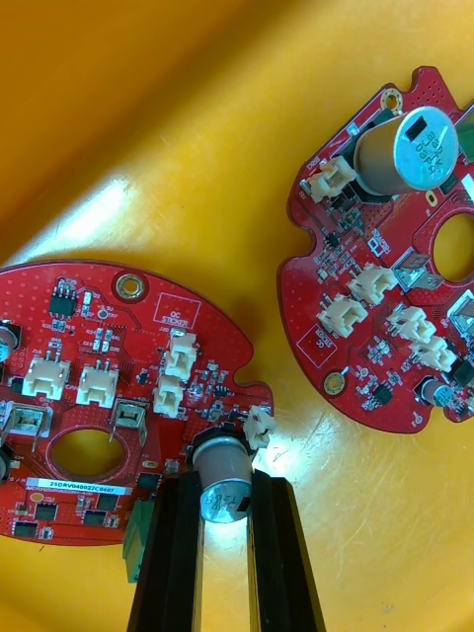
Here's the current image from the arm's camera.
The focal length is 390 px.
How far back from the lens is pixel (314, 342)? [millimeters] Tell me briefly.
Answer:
Close to 96 millimeters.
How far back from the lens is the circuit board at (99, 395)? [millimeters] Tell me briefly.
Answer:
Close to 95 millimeters.
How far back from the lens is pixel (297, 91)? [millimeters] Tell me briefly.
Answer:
Close to 93 millimeters.
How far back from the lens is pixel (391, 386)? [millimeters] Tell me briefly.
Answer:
Close to 104 millimeters.
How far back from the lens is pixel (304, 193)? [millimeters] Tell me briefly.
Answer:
Close to 89 millimeters.
